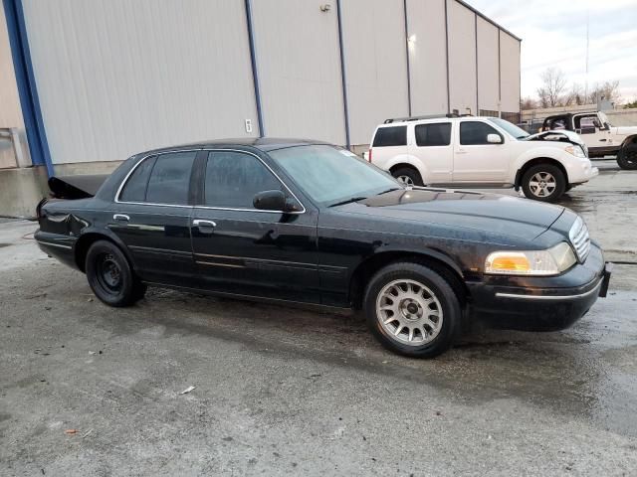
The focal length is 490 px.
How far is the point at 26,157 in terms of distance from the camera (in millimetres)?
10867

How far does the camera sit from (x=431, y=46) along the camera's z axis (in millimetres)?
27406

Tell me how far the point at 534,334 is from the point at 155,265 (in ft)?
10.7

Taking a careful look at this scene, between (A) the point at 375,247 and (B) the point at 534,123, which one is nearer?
(A) the point at 375,247

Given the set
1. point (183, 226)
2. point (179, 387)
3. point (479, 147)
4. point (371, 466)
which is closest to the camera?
point (371, 466)

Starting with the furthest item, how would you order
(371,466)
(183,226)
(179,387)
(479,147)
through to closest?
(479,147) → (183,226) → (179,387) → (371,466)

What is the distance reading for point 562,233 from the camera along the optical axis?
3266mm

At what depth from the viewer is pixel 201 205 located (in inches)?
164

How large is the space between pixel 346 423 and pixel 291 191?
1.77 meters

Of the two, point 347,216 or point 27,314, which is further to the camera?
point 27,314

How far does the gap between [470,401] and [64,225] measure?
427 centimetres

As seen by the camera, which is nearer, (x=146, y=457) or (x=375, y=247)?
(x=146, y=457)

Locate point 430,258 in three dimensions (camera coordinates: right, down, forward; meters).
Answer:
(0.75, 0.14, 3.29)

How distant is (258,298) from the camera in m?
3.99

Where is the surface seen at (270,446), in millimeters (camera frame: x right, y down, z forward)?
(-251, 1086, 2559)

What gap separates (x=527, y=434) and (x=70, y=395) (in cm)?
280

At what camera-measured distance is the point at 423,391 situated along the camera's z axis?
3.03 m

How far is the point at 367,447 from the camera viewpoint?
8.22ft

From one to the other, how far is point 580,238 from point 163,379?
10.1 ft

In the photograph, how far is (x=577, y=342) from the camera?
3600 mm

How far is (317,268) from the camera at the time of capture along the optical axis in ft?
11.9

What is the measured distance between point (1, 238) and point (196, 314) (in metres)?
6.40

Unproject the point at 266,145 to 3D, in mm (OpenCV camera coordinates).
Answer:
(-440, -783, 4133)
